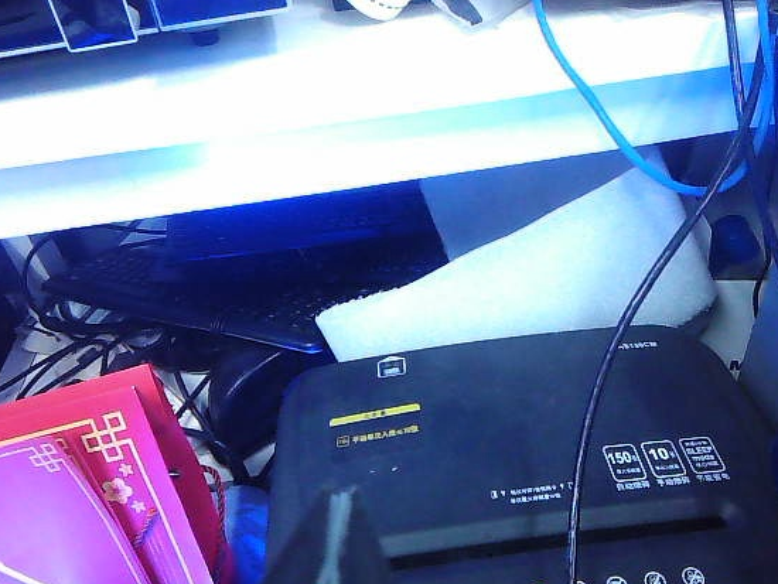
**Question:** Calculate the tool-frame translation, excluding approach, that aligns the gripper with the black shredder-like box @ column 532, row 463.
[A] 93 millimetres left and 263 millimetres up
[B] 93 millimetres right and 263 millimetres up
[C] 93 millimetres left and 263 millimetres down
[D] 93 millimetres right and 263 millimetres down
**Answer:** D

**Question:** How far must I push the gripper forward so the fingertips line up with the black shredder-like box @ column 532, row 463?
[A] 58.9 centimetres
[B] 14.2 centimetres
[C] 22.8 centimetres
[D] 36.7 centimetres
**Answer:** C

